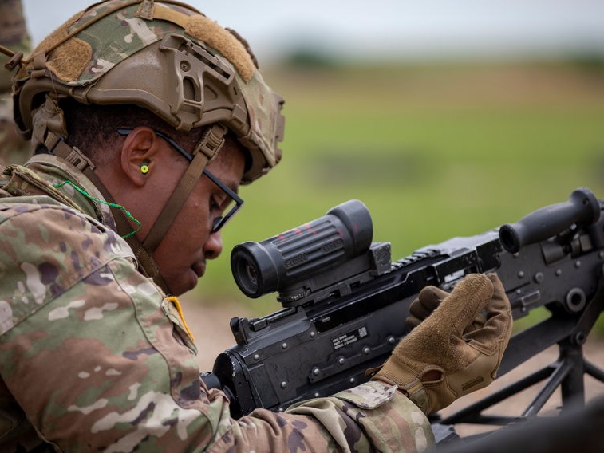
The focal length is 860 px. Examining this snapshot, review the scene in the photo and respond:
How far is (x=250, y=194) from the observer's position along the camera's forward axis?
873 inches

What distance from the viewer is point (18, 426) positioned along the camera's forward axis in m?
2.59

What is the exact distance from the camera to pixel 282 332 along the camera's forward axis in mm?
3357

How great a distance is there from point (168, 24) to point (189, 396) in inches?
60.6

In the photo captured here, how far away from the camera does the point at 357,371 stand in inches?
138

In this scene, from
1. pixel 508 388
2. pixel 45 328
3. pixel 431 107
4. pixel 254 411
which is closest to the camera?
pixel 45 328

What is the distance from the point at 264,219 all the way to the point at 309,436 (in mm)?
13368

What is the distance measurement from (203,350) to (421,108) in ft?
152

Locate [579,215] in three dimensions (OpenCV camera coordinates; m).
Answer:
(1.28, -0.05, 3.97)

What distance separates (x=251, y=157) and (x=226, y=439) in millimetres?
1470

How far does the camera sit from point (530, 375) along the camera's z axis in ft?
14.4

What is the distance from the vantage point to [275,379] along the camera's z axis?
3.30m

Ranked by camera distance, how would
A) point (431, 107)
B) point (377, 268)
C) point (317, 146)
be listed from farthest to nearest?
point (431, 107), point (317, 146), point (377, 268)

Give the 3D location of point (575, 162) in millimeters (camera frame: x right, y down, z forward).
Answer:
(9230, -2167, 29025)

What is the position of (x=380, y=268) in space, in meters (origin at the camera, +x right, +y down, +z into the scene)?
(0.33, 0.17, 3.58)

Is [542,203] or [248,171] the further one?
[542,203]

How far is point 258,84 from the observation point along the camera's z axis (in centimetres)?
355

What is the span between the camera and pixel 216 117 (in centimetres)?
329

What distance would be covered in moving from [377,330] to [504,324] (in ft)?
1.84

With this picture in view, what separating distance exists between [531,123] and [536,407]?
42023 mm

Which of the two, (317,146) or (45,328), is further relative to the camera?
(317,146)

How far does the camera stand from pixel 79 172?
314 centimetres

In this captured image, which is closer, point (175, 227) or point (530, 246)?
point (175, 227)
